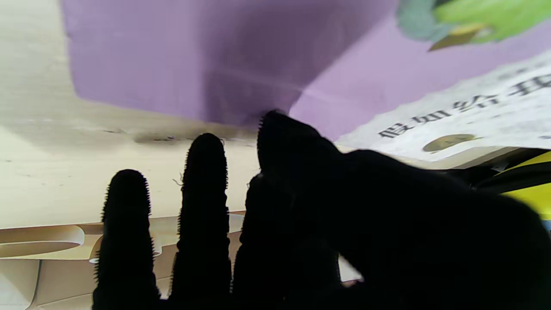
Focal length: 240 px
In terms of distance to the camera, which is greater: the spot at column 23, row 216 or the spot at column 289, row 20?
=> The spot at column 23, row 216
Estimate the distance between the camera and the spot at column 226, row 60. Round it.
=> 7 centimetres
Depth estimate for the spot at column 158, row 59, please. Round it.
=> 7 centimetres
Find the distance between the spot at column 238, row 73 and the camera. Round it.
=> 8 centimetres
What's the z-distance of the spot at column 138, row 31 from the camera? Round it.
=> 6 centimetres
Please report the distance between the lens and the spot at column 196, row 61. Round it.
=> 7 centimetres
